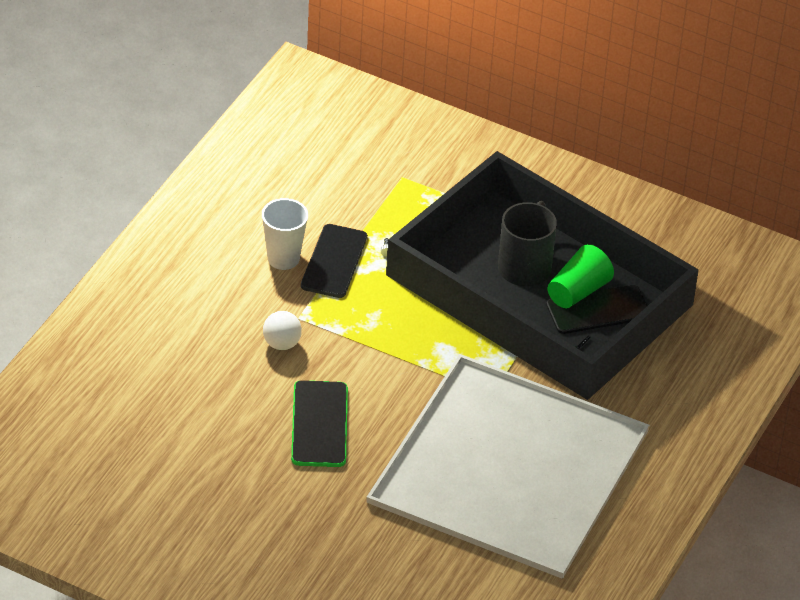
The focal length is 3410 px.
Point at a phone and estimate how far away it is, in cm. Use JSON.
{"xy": [599, 309], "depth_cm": 504.5}
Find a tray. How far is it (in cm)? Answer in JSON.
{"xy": [509, 465], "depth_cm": 483.1}
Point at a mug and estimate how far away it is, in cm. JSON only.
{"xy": [527, 243], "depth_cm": 502.0}
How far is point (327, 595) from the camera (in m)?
4.66
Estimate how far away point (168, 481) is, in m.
4.79
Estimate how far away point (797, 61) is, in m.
5.09
